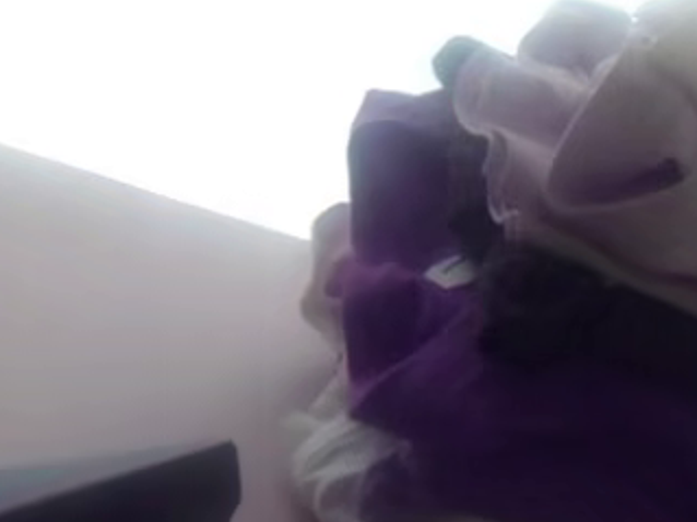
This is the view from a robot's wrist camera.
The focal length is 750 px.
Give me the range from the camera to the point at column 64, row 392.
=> ~322 millimeters.
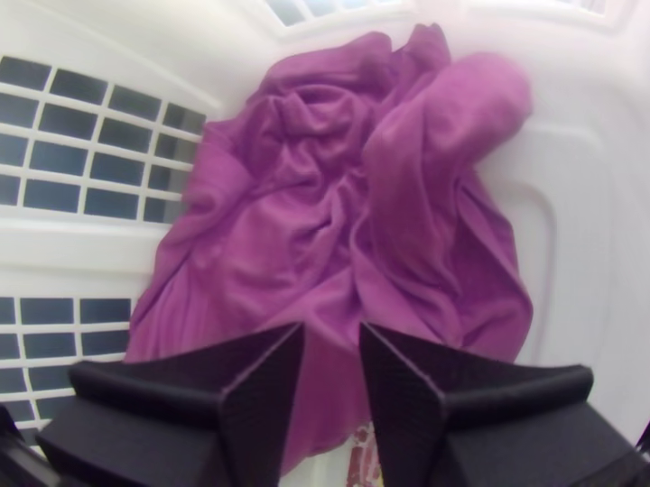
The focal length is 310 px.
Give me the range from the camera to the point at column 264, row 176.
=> ~181 millimeters.
